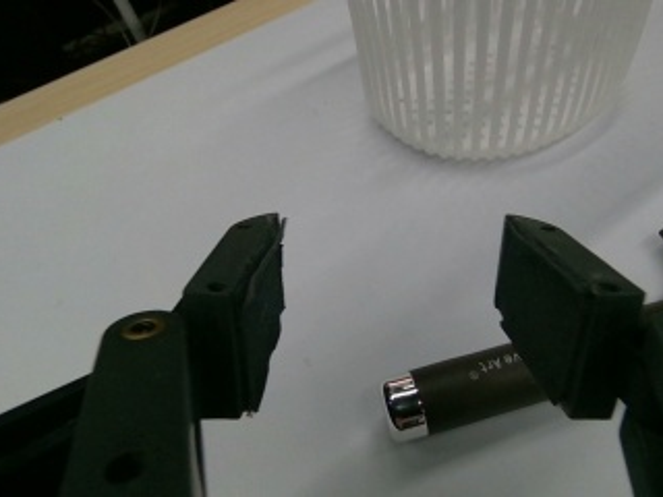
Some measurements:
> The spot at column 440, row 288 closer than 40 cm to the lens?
Yes.
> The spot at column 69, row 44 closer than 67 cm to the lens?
No.
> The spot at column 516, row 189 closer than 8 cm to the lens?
No.
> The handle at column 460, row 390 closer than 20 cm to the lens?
Yes.
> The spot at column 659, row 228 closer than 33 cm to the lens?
Yes.
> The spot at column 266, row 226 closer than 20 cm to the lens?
Yes.
